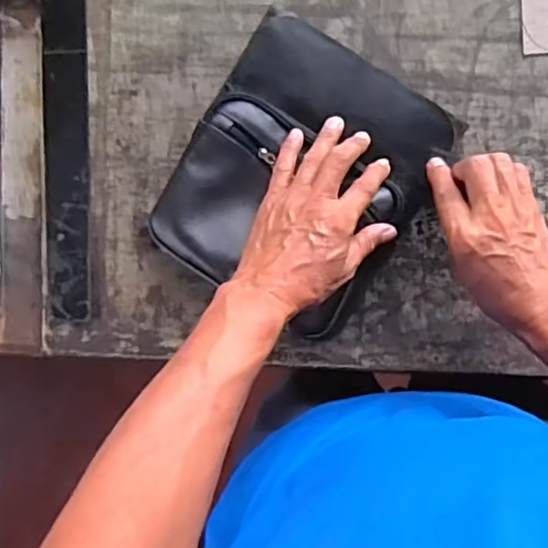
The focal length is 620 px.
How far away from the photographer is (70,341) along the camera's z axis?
579 millimetres

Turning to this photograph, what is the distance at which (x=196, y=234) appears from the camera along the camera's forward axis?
1.691 feet

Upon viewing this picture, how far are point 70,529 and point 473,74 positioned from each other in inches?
17.18

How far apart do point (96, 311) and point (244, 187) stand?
0.172 m

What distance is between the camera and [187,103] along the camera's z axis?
1.756ft

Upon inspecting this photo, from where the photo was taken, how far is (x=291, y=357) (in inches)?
21.78

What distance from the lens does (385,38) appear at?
0.512 m

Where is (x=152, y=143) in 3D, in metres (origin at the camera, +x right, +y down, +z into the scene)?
(-0.101, -0.112, 0.543)

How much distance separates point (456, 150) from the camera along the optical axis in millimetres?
506

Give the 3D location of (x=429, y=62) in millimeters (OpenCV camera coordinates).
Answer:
(132, -179, 508)

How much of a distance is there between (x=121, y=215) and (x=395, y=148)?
0.796ft

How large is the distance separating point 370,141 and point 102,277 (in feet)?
0.850

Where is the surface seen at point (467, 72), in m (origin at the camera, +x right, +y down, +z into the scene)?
(0.164, -0.170, 0.505)

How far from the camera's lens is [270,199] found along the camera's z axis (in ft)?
1.593

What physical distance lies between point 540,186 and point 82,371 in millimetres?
1564

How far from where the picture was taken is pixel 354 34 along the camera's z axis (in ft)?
1.683

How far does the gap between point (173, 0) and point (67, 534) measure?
0.411 meters

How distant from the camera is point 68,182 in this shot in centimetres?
55.6
